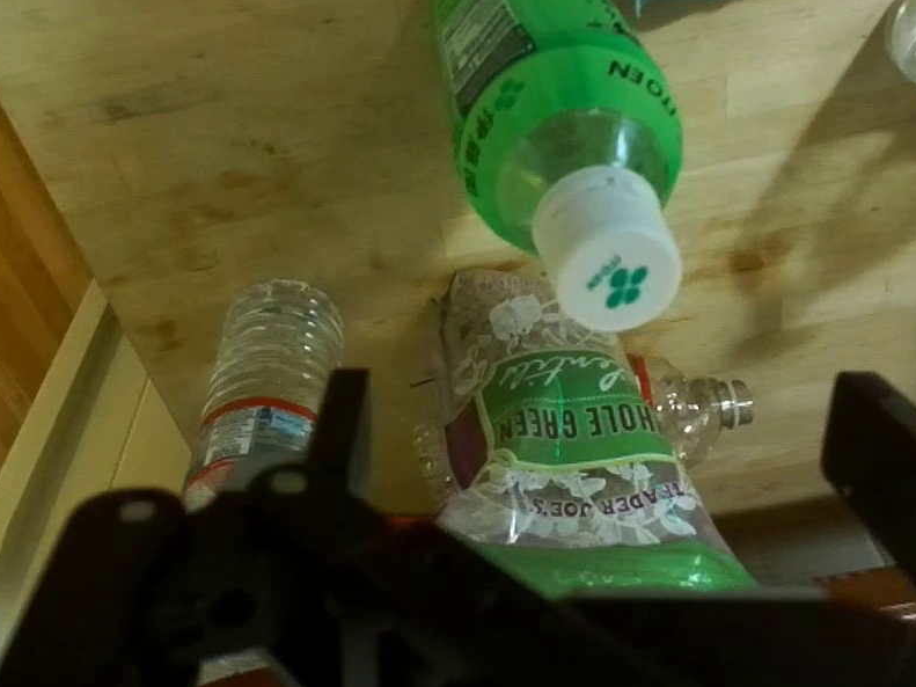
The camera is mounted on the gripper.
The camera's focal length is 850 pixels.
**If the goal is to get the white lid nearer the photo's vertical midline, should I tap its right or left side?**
Right

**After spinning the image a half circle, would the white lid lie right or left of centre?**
Left

